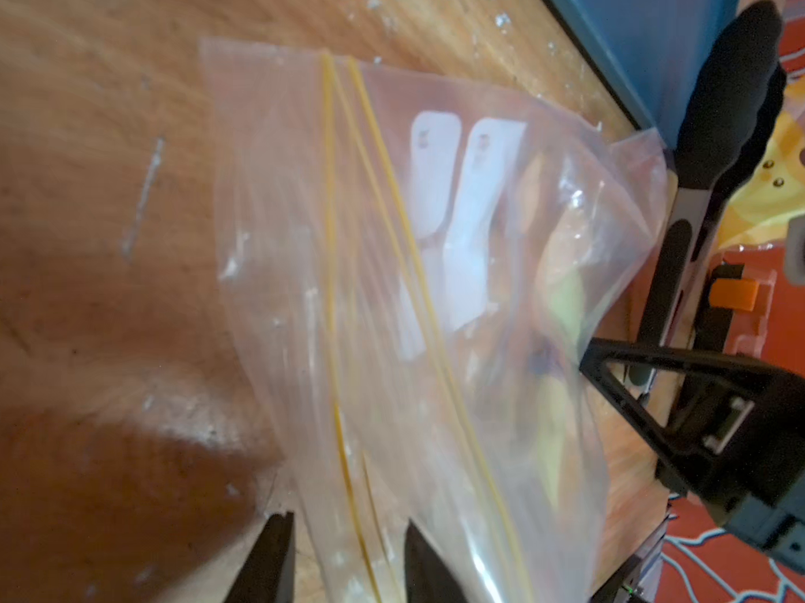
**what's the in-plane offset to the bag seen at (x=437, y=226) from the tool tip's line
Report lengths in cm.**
The sideways and vertical offset from the gripper's axis to the bag seen at (x=437, y=226) is 2.7 centimetres right and 5.7 centimetres up.

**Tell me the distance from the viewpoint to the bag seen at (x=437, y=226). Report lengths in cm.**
Seen from the camera, the bag seen at (x=437, y=226) lies at a depth of 11.8 centimetres.

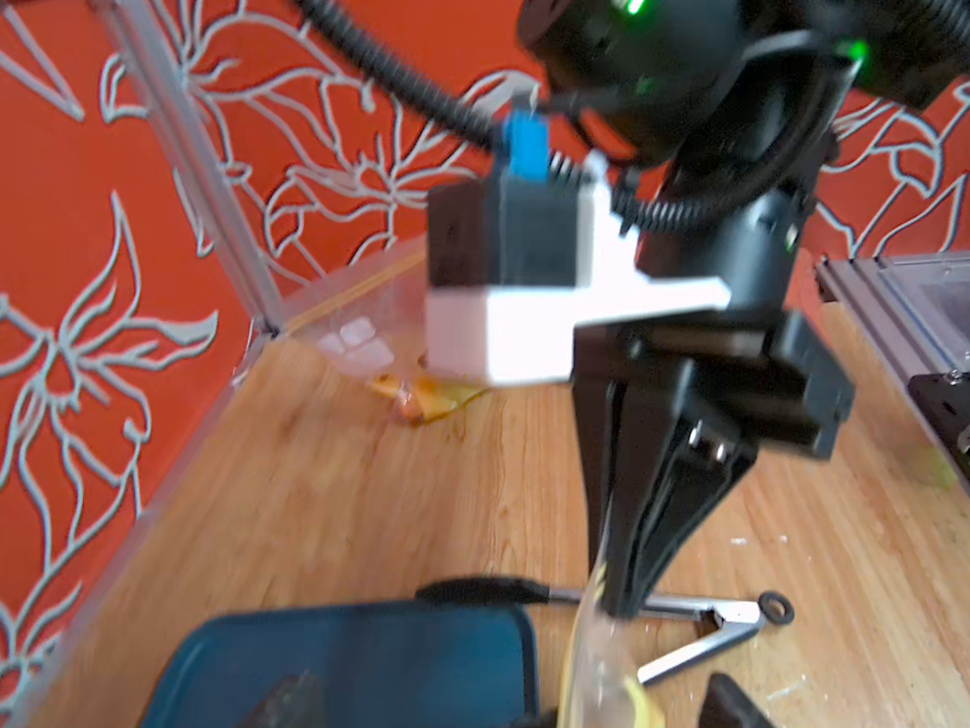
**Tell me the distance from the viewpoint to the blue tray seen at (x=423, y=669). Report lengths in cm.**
Seen from the camera, the blue tray lies at a depth of 36.5 centimetres.

